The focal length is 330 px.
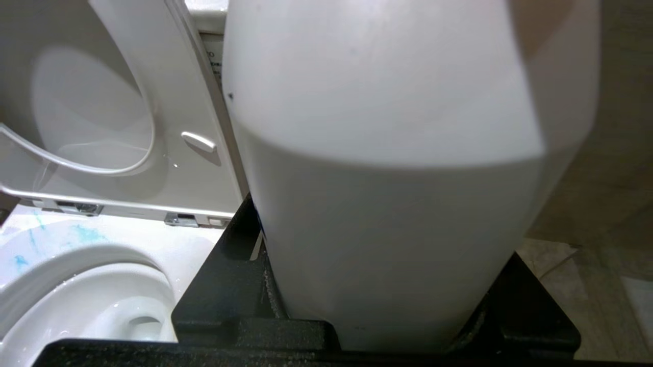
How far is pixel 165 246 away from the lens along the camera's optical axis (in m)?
0.52

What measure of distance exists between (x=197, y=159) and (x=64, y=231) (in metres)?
0.29

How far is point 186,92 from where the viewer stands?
0.37m

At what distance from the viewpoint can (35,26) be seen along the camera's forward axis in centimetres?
36.2

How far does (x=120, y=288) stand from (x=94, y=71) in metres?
0.40

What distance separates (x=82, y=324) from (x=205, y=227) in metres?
0.29

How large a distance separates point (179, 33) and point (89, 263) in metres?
0.44

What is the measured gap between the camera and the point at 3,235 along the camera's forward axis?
1.709 ft

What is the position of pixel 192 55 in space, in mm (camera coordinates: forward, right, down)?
(342, -143, -135)

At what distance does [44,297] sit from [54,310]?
0.03 meters

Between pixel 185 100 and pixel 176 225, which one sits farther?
pixel 176 225

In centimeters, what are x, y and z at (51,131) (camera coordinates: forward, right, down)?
(45.9, -39.1, -7.5)

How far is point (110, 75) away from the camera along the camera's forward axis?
1.291 ft

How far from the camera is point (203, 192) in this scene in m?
0.49

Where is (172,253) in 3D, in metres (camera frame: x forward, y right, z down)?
(0.517, -0.248, 0.109)

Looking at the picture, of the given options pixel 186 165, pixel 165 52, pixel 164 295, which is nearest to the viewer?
pixel 165 52

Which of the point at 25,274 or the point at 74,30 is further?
the point at 25,274

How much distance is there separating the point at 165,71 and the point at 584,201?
0.98 metres

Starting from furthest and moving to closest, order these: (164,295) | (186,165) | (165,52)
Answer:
(164,295) → (186,165) → (165,52)

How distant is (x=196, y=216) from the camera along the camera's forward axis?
0.53m

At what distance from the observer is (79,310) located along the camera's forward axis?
56.8cm

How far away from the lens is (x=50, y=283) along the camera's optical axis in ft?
1.73

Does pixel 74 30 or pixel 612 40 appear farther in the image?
pixel 612 40
